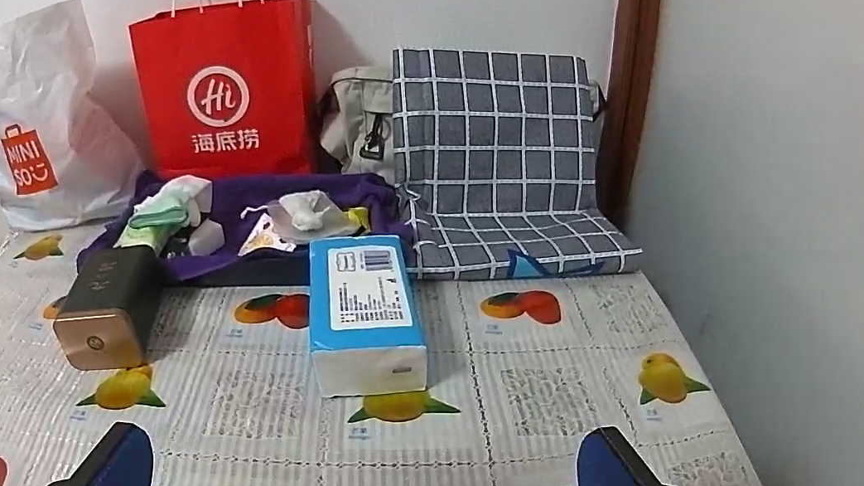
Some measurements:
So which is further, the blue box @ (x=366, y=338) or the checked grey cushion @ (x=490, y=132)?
The checked grey cushion is more distant.
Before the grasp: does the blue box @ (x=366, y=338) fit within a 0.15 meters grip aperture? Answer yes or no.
Yes
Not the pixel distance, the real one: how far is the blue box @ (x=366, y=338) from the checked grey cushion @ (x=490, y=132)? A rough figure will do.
It comes to 35 centimeters.
